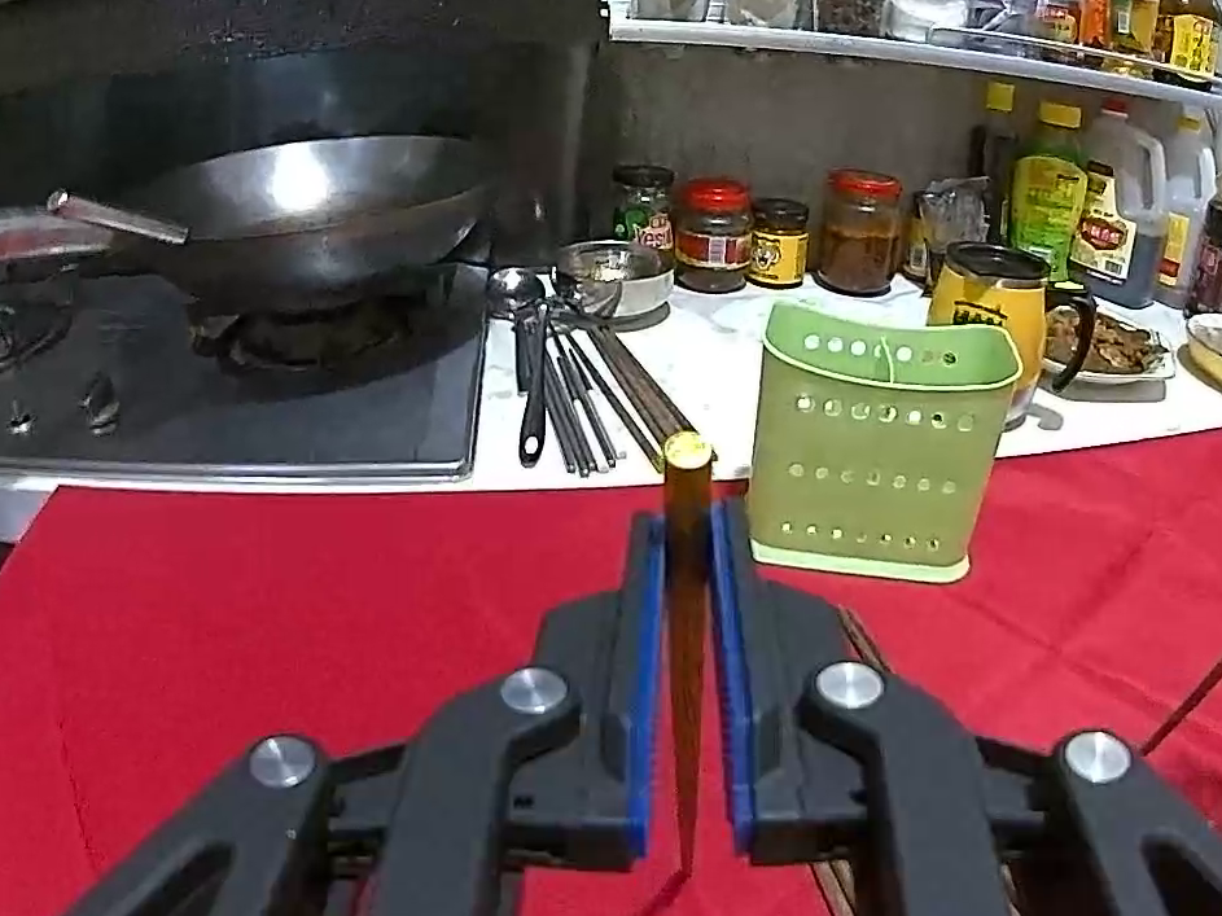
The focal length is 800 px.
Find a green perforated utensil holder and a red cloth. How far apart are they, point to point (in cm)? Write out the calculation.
Green perforated utensil holder: at (877, 428), depth ≈ 40.7 cm
Red cloth: at (150, 632), depth ≈ 34.0 cm
Gap across the image ≈ 40.2 cm
Depth gap = 40.7 - 34.0 = 6.7 cm
Total distance = √(gap across the image² + depth gap²) = √(40.2² + 6.7²) = 40.8 cm
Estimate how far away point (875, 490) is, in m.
0.424
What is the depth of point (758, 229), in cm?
87.8
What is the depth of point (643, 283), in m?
0.754
